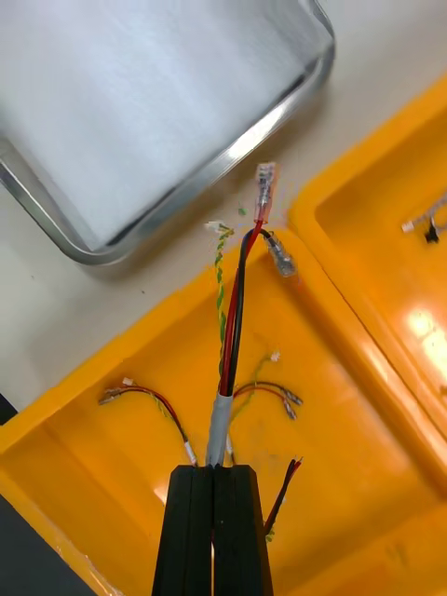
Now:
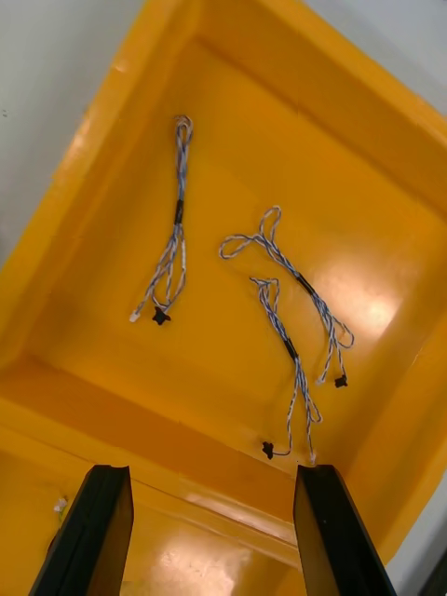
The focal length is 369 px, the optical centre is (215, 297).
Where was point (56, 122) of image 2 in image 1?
[429, 27]
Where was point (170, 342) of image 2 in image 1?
[422, 263]
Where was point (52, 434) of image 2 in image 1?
[345, 281]
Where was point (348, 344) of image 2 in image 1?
out of view
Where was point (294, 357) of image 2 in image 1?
out of view
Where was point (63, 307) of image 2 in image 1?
[353, 192]
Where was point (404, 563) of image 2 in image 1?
out of view
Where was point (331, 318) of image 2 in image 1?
out of view
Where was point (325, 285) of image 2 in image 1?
out of view
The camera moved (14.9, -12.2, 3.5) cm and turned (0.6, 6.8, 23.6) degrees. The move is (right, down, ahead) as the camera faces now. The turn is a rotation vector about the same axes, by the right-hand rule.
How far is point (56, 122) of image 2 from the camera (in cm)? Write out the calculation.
In image 1: (429, 27)
Lens distortion: small
Without the rotation = (429, 27) rotated by (-0.6, -6.8, -23.6) degrees = (258, -8)
Disparity in x = 258 − 56 = 202 px
Pixels from centre = 258 − 215 = 43 px
Depth = (focal length × move right − pixels from centre × move ahead) ÷ disparity = (369 × 14.9 − 43 × 3.5) ÷ 202 = (5498.1 − 150.5) ÷ 202 = 5347.6 ÷ 202 = 26.5 cm
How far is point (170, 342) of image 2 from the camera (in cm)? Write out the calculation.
In image 1: (422, 263)
Lens distortion: small
Without the rotation = (422, 263) rotated by (-0.6, -6.8, -23.6) degrees = (341, 201)
Disparity in x = 341 − 170 = 171 px
Pixels from centre = 341 − 215 = 126 px
Depth = (focal length × move right − pixels from centre × move ahead) ÷ disparity = (369 × 14.9 − 126 × 3.5) ÷ 171 = (5498.1 − 441) ÷ 171 = 5057.1 ÷ 171 = 29.6 cm
